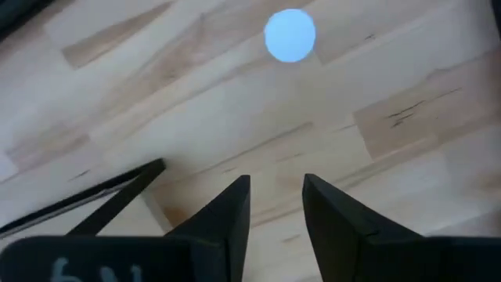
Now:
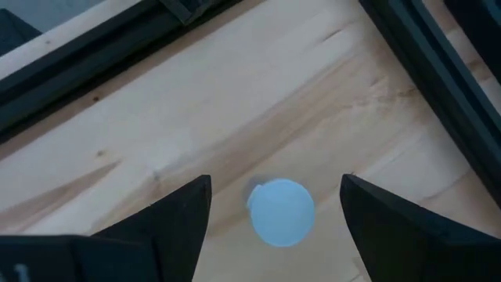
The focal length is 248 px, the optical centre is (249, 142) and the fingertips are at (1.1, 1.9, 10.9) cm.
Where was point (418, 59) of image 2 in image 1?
out of view
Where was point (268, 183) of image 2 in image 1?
[280, 12]
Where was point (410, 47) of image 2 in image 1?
out of view
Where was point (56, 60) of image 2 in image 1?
out of view
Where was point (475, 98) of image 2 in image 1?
out of view
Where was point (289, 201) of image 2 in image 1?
[294, 27]
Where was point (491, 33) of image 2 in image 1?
out of view
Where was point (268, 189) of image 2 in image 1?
[279, 16]
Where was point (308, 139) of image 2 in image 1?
out of view
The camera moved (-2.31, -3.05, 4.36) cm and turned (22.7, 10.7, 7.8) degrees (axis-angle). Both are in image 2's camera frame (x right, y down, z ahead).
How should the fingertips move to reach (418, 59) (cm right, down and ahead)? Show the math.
Match in image 1: out of view, so can't triangulate
Depth by eye ≈ 16.3 cm
Right of the camera = (x - centre x) * depth / focal length = (418 - 249) * 16.3 / 248 = 11.1 cm
Down from the camera = (y - centre y) * depth / focal length = (59 - 142) * 16.3 / 248 = -5.5 cm
Offset = (right, down, depth) - fingertips = (11.1, -5.5, 16.3) - (1.1, 1.9, 10.9) = (10.0, -7.4, 5.4) cm
Between the fingers? no
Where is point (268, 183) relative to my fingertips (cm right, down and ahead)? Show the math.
Match in image 1: (280, 12)
Lens distortion: small
Corrected for the turn = (280, 12) rotated by (-22.7, -10.7, -7.8) degrees = (223, 121)
Parallax in y = 121 - 183 = -62 px
Pixels from centre = 121 - 142 = -21 px
Depth = (focal length * move down - pixels from centre * move ahead) / parallax = (248 * (-3.05) - (-21) * 4.36) / (-62) = (-756.4 - (-91.56)) / (-62) = -664.84 / (-62) = 10.7 cm
Right of the camera = (x - centre x) * depth / focal length = (268 - 249) * 10.7 / 248 = 0.8 cm
Down from the camera = (y - centre y) * depth / focal length = (183 - 142) * 10.7 / 248 = 1.8 cm
Offset = (right, down, depth) - fingertips = (0.8, 1.8, 10.7) - (1.1, 1.9, 10.9) = (-0.3, -0.1, -0.2) cm
Between the fingers? yes
